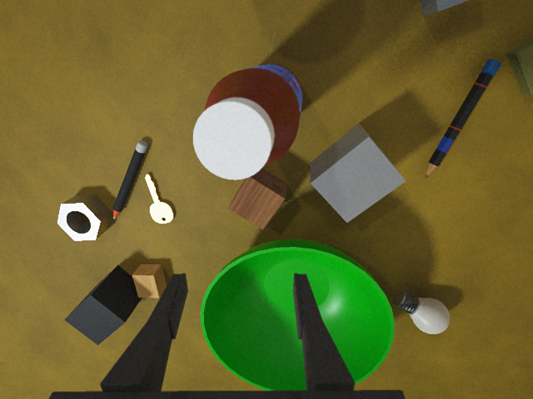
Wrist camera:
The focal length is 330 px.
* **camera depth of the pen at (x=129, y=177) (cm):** 30.0
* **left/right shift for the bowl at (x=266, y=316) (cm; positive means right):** +1.4
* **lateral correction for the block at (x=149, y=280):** left
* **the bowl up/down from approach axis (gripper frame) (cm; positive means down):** +16.7
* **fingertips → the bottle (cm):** 7.2
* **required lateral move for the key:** left
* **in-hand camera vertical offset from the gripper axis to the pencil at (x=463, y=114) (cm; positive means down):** -4.1
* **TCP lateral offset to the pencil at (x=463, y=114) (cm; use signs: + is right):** +15.9
